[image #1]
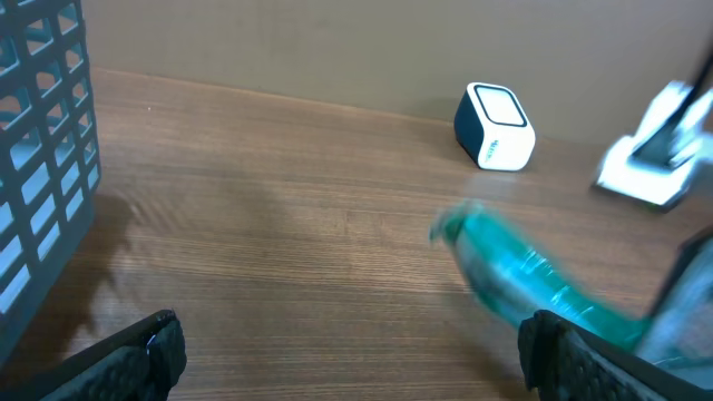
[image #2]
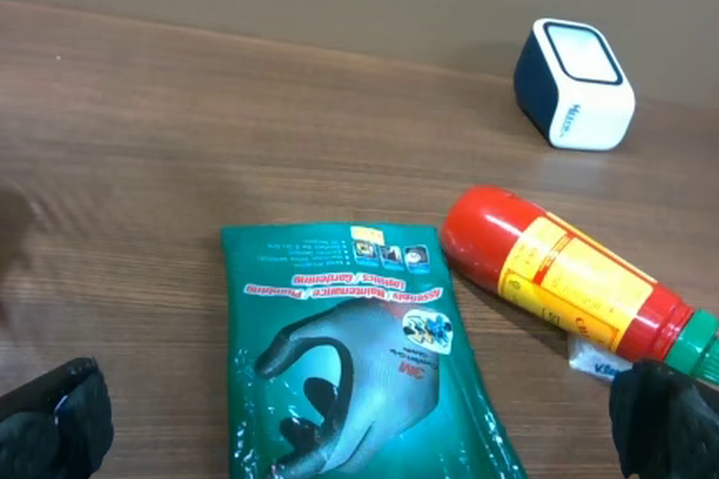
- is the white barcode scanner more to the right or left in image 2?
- Right
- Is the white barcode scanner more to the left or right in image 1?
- Right
